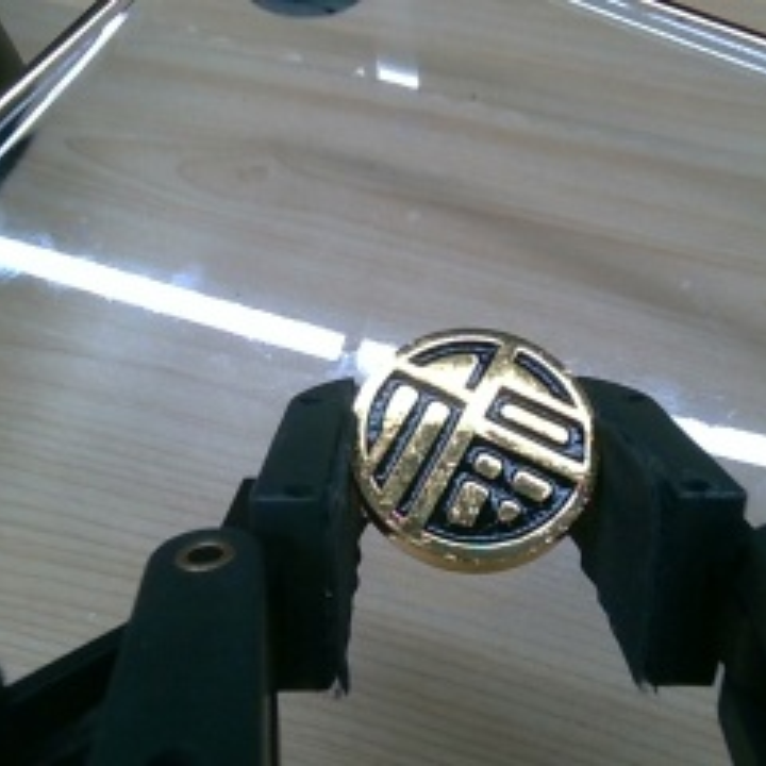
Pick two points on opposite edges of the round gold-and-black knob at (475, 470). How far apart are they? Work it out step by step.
Physical size ≈ 3.2 cm
Endpoints: (470, 329), (480, 568)
Size in pixels = √((480 - 470)² + (568 - 329)²) = 239 px
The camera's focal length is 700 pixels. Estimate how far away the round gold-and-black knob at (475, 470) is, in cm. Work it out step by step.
Distance from the camera = focal length × physical size / size in pixels = 700 × 3.2 / 239 = 9.4 cm
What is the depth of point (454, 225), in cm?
20.6
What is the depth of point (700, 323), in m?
0.19
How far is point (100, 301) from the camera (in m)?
0.19
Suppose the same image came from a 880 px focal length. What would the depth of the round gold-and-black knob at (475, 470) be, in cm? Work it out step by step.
Distance from the camera = focal length × physical size / size in pixels = 880 × 3.2 / 239 = 11.8 cm
